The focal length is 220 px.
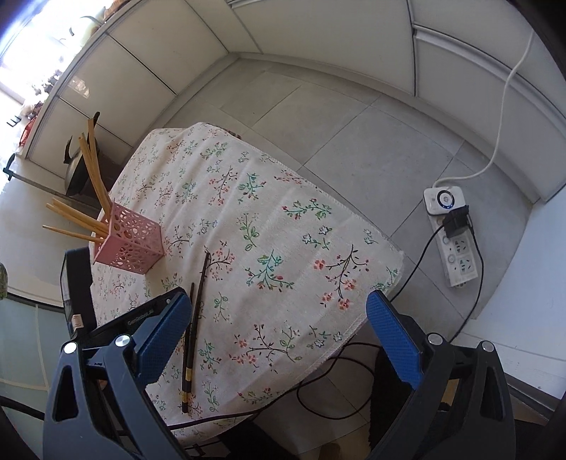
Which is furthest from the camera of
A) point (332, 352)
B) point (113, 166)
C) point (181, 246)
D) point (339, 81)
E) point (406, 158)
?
point (113, 166)

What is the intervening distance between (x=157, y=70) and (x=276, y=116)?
0.809 metres

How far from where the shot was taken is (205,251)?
27.4 cm

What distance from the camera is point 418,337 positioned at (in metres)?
0.066

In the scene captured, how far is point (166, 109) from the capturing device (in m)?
1.007

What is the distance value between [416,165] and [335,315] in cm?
45.3

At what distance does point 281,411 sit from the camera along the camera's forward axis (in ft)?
1.316

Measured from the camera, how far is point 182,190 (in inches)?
13.14

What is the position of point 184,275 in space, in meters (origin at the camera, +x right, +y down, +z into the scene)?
(-0.132, 0.057, 0.278)

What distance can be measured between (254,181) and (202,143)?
0.556 feet

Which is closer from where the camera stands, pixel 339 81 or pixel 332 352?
pixel 332 352

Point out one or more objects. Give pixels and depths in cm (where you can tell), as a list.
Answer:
- black pot (76, 170)
- black chopsticks (194, 311)
- white power strip (454, 241): 33.5 cm
- holder (129, 243): 25.6 cm

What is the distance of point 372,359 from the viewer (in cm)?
37.1

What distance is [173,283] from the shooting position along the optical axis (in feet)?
0.932

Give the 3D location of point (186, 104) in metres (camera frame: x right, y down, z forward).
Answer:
(-0.564, -0.784, 1.067)

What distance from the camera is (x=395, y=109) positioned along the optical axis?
0.504 metres

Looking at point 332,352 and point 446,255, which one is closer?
point 332,352

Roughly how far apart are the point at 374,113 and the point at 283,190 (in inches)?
19.60
